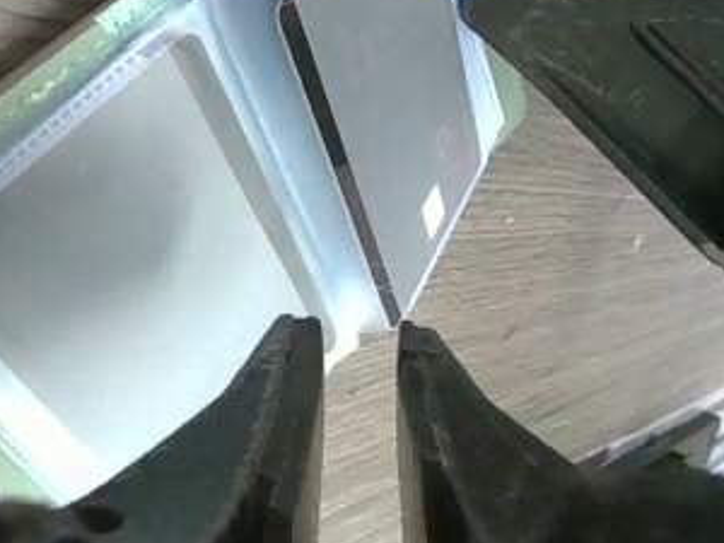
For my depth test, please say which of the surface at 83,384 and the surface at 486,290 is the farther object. the surface at 486,290
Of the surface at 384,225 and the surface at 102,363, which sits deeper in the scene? the surface at 384,225
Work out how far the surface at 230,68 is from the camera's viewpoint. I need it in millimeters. 164 mm
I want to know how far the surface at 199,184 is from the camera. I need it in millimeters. 168 mm
